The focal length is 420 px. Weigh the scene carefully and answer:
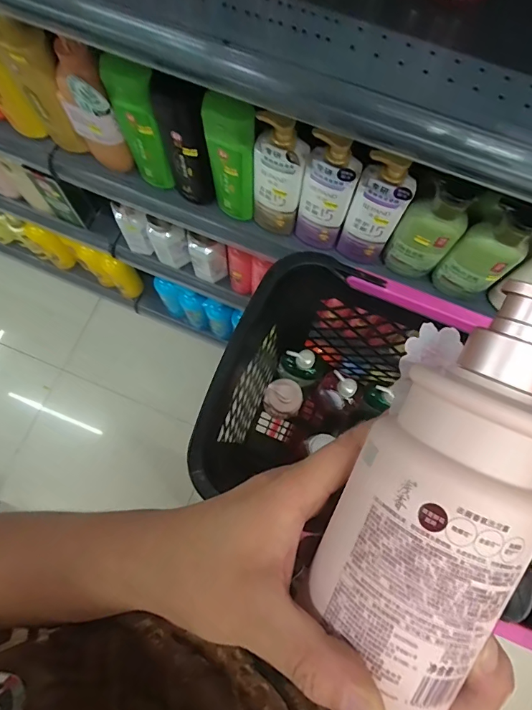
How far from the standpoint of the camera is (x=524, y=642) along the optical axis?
1.635 feet

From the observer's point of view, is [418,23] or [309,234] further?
[309,234]

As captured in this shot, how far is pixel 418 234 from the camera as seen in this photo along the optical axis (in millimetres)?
595

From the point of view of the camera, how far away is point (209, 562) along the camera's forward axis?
0.199 metres

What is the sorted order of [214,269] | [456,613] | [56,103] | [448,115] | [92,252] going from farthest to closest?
[92,252] > [214,269] > [56,103] > [448,115] > [456,613]

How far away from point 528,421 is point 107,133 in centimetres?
71.4

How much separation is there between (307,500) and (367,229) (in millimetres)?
501

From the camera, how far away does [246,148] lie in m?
0.562

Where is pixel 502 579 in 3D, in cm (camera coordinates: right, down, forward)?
(9.1, 8.6, 15.9)

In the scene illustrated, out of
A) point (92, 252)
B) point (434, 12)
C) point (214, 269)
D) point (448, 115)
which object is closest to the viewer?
point (448, 115)

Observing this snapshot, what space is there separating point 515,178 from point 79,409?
5.122 ft

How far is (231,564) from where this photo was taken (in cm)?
19.6

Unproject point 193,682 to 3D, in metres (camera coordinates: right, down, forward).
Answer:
(-0.048, 0.217, 0.276)

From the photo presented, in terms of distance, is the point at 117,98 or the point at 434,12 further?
the point at 117,98

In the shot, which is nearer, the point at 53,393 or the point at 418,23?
the point at 418,23

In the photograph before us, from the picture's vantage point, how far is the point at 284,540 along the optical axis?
20.0 centimetres

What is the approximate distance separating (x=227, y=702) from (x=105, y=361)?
149.2cm

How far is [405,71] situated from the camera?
398mm

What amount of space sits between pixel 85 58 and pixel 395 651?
0.717 meters

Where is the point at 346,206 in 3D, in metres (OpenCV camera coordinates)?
(0.117, -0.217, 0.605)

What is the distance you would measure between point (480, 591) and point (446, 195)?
0.492 m

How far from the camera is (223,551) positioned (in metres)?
0.201

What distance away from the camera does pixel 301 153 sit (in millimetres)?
549
